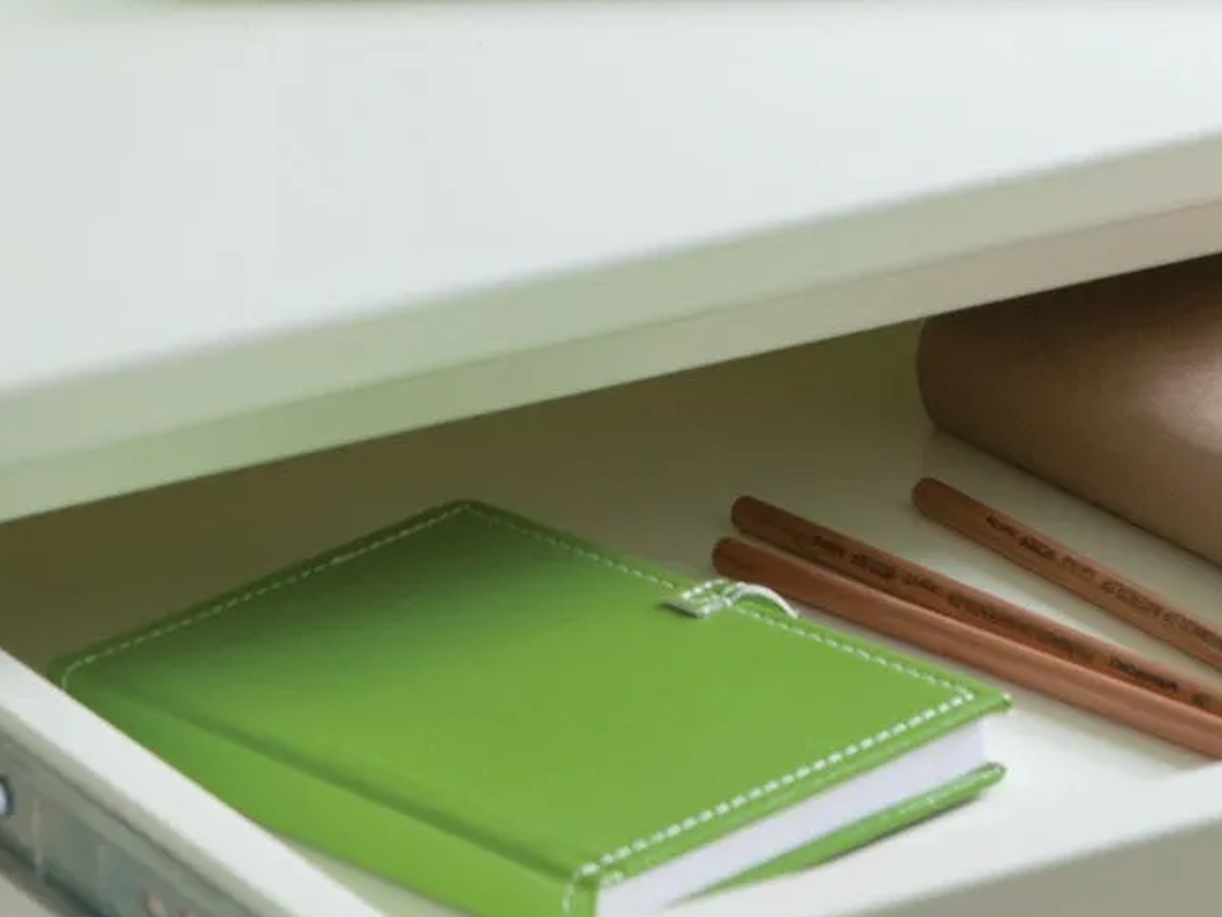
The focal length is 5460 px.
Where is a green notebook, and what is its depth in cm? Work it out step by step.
Pixel: (542, 721)
Edge pixels: (53, 674), (996, 768)
Size in pixels = sqrt((996 - 53)^2 + (768 - 674)^2) = 948 px
Physical size: about 16.8 cm
Distance from the camera = focal length * physical size / size in pixels = 5460 * 16.8 / 948 = 96.8 cm
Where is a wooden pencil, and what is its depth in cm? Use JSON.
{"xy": [989, 651], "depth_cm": 101.4}
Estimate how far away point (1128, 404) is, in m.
1.066
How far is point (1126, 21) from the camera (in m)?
1.102
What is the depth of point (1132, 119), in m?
1.052
